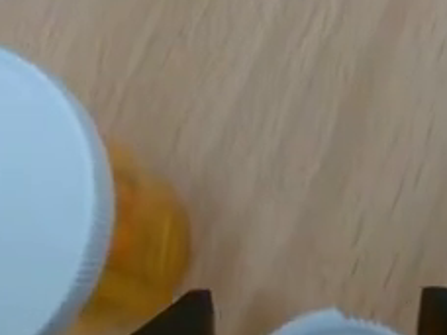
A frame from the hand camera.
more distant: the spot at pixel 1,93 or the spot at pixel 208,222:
The spot at pixel 208,222.
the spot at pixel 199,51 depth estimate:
149 mm.
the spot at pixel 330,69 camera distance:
143 mm.
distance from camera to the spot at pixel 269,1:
149 mm.
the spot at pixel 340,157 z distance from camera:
139 mm.
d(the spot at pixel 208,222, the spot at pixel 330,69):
44 mm.
